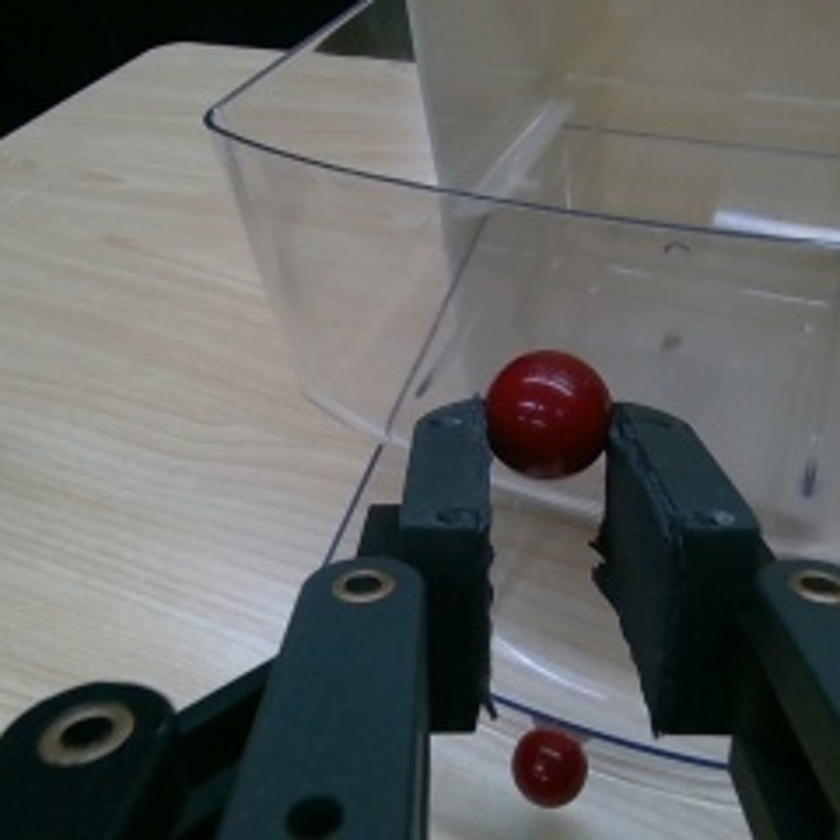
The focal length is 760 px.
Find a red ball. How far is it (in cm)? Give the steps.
Location: (544, 393)
Edge pixels: (549, 351), (549, 477)
Span in the image = 477 - 351 = 126 px
Real span ~ 1.9 cm
Depth = focal length * real span / span in the image = 760 * 1.9 / 126 = 11.5 cm
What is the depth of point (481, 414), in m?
0.108
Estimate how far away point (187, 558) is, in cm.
26.0
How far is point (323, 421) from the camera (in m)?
0.300
